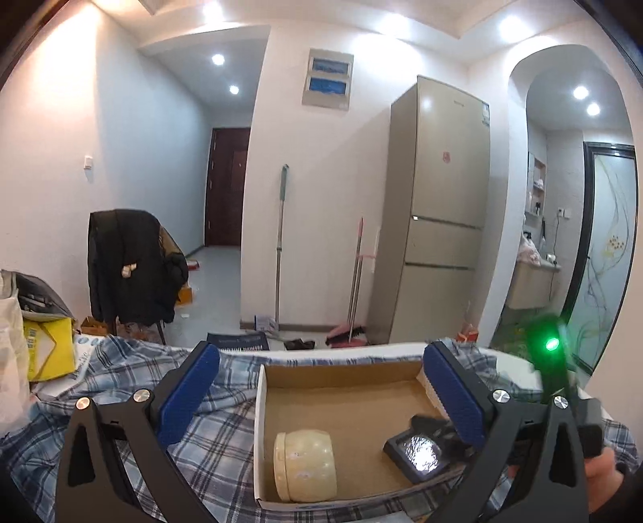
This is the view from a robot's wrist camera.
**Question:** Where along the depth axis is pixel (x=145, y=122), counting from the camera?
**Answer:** 165 cm.

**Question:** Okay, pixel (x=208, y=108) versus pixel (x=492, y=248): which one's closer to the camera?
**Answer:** Pixel (x=492, y=248).

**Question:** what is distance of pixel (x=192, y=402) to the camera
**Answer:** 8 cm.

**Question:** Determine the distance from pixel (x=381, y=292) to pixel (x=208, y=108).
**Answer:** 402 cm.

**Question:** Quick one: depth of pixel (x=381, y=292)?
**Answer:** 159 cm.

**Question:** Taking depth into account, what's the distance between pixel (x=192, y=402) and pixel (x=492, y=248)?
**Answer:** 184 cm.

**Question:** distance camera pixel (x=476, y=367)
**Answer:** 34 cm.

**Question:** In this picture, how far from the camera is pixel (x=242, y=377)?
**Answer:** 32 cm.

